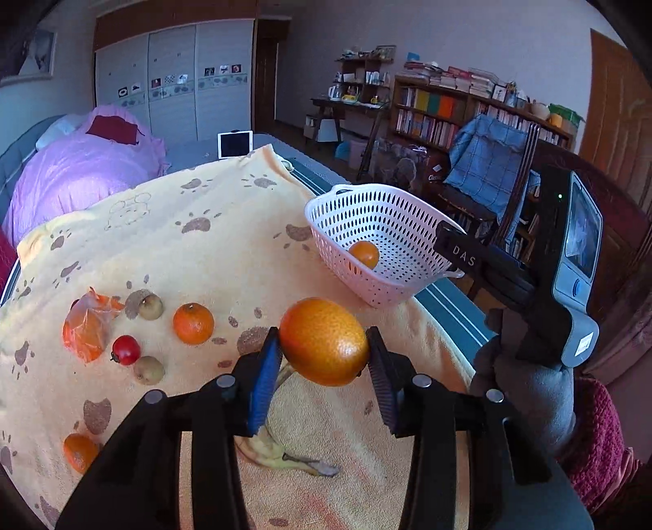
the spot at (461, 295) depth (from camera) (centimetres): 30.2
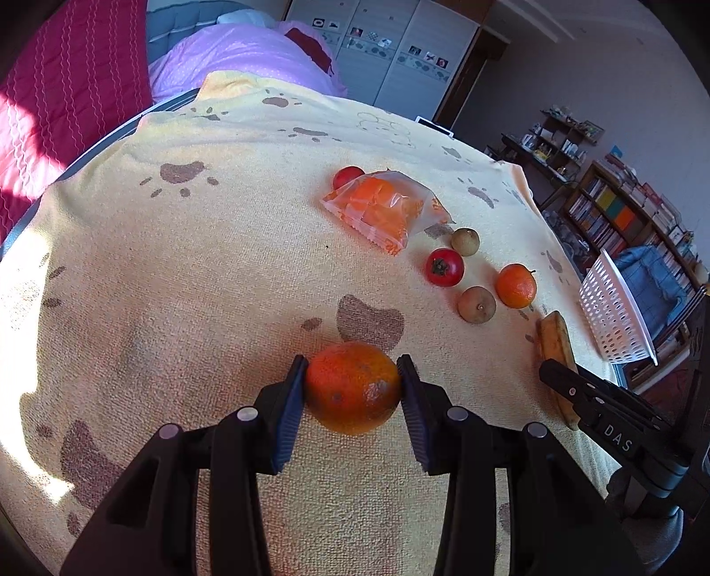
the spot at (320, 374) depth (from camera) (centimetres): 10.0
